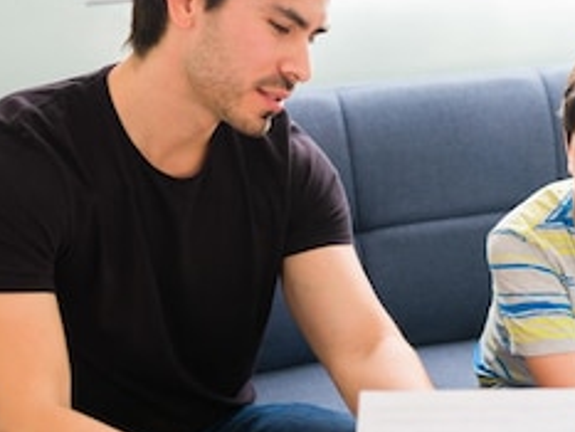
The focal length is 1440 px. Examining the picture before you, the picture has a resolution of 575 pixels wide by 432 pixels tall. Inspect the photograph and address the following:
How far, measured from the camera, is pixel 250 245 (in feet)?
6.41

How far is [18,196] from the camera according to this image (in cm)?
177

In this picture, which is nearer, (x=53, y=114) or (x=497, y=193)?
(x=53, y=114)

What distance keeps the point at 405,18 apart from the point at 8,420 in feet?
4.64

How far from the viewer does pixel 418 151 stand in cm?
259

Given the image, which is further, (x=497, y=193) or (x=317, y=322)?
(x=497, y=193)

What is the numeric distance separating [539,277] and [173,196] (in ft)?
1.60

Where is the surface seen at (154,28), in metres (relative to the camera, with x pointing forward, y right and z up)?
(1.84, -0.16, 0.23)

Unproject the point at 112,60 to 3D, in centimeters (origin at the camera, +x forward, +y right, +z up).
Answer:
(270, -31, 28)

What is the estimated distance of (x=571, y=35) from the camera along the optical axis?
2917 millimetres

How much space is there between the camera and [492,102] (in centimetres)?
264

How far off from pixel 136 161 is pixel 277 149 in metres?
0.21

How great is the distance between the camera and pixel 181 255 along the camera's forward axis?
1912 millimetres

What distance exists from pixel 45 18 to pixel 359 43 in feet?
1.91

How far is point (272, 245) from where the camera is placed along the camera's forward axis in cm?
198

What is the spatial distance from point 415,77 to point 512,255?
3.08ft

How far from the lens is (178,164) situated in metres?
1.91

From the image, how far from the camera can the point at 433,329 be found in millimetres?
2611

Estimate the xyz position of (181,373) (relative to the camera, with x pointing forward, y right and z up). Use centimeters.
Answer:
(196, -14, -21)

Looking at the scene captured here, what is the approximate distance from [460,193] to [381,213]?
0.50 ft
